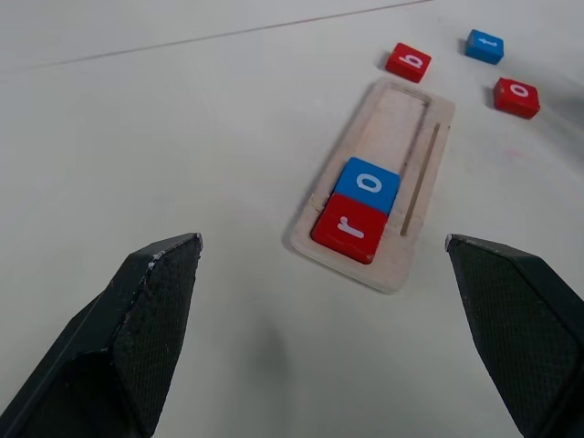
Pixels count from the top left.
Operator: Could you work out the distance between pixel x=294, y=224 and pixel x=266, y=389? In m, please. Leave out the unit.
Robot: 0.078
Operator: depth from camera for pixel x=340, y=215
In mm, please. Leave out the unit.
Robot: 181
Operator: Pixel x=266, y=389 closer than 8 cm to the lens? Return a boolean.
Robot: False
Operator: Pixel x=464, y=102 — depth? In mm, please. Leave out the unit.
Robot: 257
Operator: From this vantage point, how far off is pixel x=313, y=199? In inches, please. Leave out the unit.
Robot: 7.5
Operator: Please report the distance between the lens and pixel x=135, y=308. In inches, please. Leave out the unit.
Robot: 2.5
